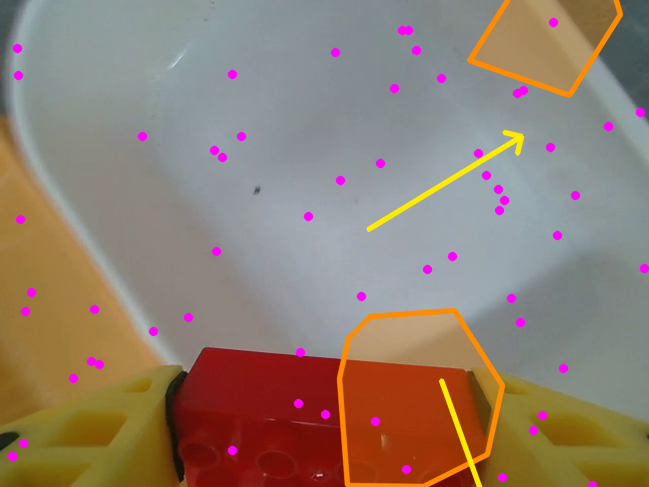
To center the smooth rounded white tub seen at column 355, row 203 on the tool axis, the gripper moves 1.2 cm right and 0.8 cm up.
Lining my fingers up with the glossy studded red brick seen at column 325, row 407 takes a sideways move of 0.1 cm left.
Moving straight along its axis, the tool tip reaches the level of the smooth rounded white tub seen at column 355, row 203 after 10.4 cm.
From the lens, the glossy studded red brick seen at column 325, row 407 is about 7.4 cm away.
